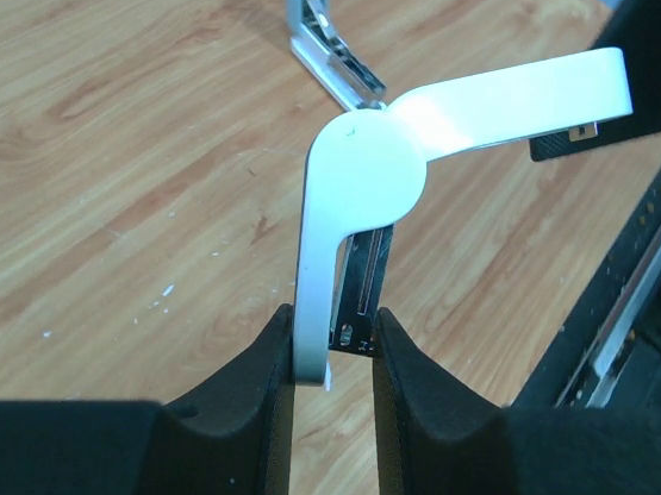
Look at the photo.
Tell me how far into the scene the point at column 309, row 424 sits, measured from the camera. about 303 mm
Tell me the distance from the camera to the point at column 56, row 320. about 296 mm
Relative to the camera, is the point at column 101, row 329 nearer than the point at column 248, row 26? yes
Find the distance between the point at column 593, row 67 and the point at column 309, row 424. about 249 mm
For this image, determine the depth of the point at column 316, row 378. about 121 mm
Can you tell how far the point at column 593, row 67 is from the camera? about 112 mm
